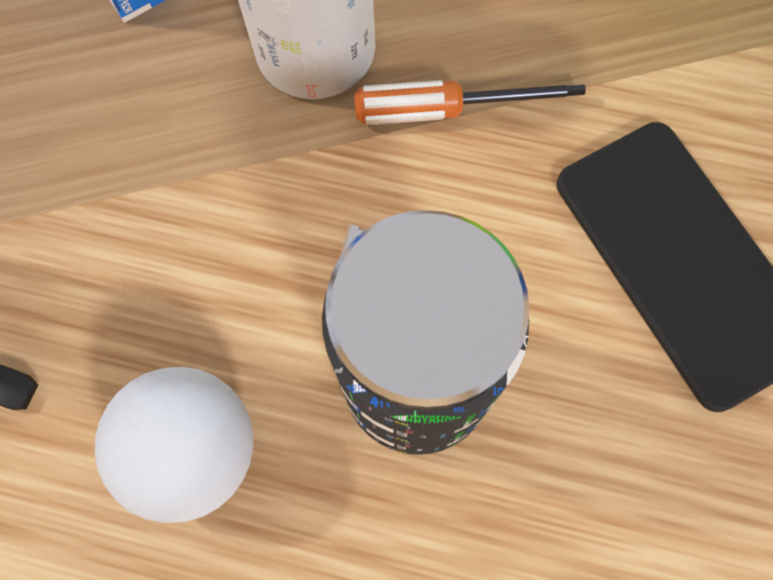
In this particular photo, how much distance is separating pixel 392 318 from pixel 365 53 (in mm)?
211

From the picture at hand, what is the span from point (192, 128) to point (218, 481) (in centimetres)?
19.7

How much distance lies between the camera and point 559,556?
1.199ft

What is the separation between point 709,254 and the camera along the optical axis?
0.398 m

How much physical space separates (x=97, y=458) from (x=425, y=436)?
0.140 m

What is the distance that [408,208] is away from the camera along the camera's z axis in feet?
1.365

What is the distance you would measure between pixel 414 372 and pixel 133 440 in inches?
5.28

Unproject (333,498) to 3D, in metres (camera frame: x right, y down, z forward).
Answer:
(-0.025, 0.098, 0.374)

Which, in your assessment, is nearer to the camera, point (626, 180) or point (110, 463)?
point (110, 463)

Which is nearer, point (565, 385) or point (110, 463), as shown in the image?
point (110, 463)

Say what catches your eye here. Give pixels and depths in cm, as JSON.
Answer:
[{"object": "ball", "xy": [174, 445], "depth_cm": 31.7}, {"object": "jar", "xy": [424, 328], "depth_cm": 25.2}]

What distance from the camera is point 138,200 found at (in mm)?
419

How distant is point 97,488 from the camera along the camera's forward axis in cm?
37.7

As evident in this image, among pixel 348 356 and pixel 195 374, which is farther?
pixel 195 374

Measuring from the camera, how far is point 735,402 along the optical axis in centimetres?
37.7

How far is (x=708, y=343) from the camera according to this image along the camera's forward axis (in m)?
0.385

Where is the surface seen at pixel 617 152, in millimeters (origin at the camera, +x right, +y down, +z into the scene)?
(120, -71, 414)

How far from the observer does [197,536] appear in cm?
37.0
